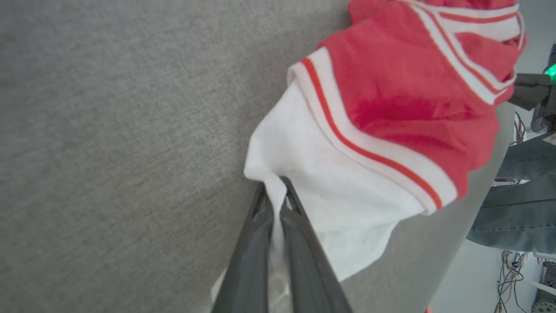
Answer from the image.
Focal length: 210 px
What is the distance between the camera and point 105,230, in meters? about 0.087 m
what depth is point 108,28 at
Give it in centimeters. about 9.4 cm
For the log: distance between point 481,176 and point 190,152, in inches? about 12.9 in
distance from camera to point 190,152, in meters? about 0.104 m
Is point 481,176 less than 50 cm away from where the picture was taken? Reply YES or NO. YES
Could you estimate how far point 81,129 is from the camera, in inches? about 3.4 in
